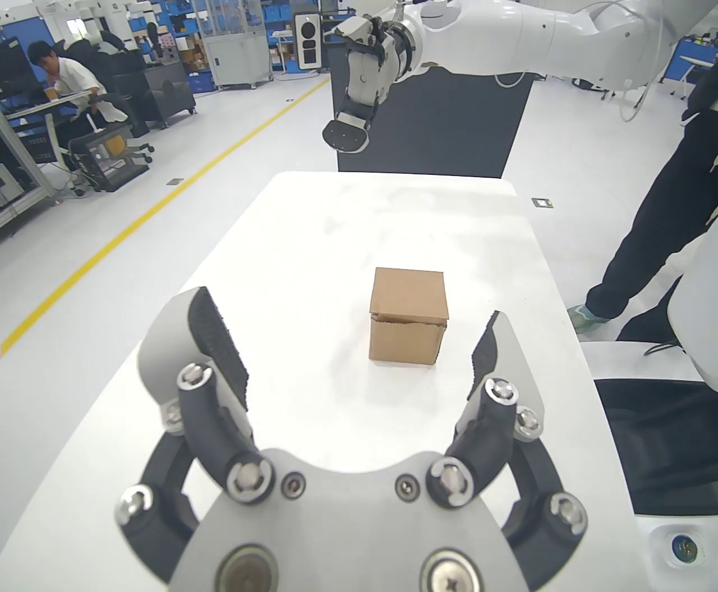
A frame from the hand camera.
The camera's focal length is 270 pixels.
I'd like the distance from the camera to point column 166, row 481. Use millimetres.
69 mm

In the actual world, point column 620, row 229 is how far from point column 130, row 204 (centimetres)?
355.4 cm

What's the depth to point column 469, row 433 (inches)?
2.9 in

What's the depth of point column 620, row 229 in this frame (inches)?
62.9 in

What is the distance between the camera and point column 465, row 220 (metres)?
0.527 m

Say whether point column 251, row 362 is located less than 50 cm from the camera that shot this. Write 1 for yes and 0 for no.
1

